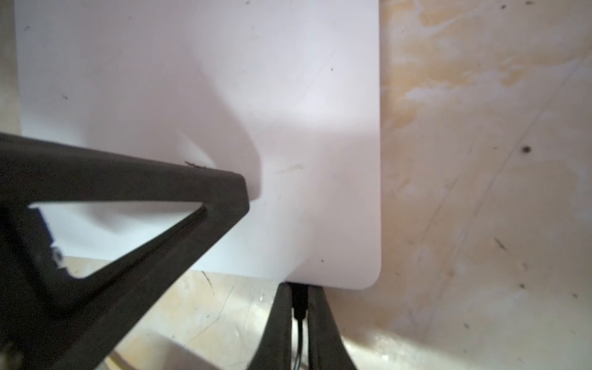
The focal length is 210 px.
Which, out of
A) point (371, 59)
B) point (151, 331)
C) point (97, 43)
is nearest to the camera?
point (371, 59)

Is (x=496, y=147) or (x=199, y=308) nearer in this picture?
(x=496, y=147)

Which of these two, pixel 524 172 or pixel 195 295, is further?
pixel 195 295

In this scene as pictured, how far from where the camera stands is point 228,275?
11.2cm

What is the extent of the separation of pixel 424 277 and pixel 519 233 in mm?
37

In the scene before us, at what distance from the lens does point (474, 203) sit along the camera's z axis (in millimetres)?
81

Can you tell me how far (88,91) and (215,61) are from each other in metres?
0.08

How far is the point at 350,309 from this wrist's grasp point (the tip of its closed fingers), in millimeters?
24

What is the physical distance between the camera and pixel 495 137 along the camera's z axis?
0.258ft

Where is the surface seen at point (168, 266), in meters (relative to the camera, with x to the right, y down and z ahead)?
(-0.042, 0.026, 0.068)

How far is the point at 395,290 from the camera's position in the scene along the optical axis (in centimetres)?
9.1

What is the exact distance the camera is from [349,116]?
3.11 inches

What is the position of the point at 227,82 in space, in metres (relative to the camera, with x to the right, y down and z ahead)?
(-0.030, -0.040, 0.090)

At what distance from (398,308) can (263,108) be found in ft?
0.33

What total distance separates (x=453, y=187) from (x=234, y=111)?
0.310 ft

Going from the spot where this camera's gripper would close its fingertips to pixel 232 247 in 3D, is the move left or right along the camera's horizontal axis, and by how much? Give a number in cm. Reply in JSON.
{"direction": "left", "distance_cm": 3.0}

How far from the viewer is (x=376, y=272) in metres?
0.08

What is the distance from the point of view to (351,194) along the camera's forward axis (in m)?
0.08

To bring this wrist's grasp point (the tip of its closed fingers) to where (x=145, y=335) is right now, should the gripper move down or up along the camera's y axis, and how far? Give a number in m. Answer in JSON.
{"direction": "down", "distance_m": 0.038}

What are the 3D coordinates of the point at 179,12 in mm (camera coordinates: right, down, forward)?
(-53, -72, 94)

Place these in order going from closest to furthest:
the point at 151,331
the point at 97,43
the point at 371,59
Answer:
the point at 371,59 < the point at 97,43 < the point at 151,331

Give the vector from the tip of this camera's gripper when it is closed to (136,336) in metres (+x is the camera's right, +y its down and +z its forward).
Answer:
(-0.102, 0.040, 0.035)

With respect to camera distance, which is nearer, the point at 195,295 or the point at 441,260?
the point at 441,260

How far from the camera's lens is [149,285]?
0.06 meters

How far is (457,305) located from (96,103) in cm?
19.2

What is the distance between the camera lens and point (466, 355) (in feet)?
0.28

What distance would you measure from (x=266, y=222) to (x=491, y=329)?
0.10 meters
